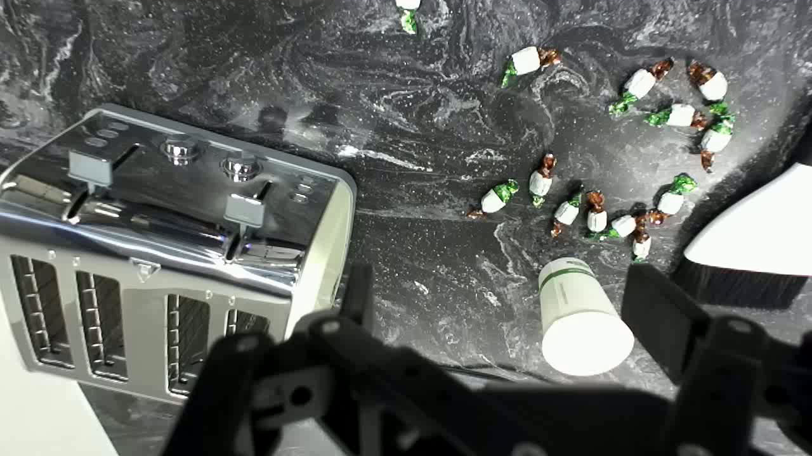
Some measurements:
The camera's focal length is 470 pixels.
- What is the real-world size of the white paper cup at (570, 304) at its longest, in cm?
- 12.5 cm
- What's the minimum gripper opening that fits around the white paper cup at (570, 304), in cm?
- 8.2 cm
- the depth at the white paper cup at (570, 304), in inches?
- 18.3 in
